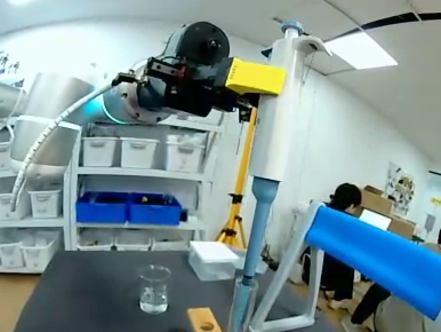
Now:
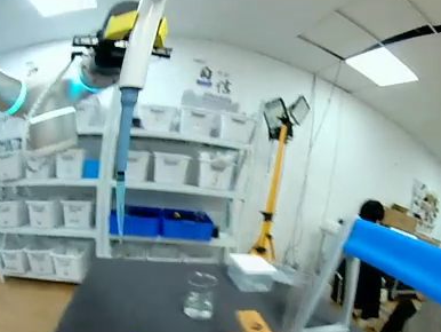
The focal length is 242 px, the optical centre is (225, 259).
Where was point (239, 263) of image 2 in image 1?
[199, 252]
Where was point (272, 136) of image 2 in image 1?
[242, 118]
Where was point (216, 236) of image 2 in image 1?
[184, 219]
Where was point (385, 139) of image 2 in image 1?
[360, 122]
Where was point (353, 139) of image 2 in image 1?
[327, 121]
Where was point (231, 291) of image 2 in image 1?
[190, 281]
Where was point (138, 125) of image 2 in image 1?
hidden
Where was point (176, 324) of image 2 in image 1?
[136, 320]
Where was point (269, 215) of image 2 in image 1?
[238, 197]
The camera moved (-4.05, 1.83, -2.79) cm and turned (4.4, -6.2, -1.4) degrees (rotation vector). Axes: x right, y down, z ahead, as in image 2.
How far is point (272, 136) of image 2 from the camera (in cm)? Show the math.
Match in image 1: (242, 118)
Lens distortion: too large to triangulate
Depth ≈ 208.9 cm
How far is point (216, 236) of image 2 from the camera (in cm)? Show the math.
Match in image 1: (184, 219)
Lens distortion: small
Without the rotation = (184, 219) rotated by (-4.4, 6.2, 1.4) degrees = (212, 238)
Parallax in x = 212 − 216 = -4 px, too small to triangulate
Depth ≈ 214.1 cm
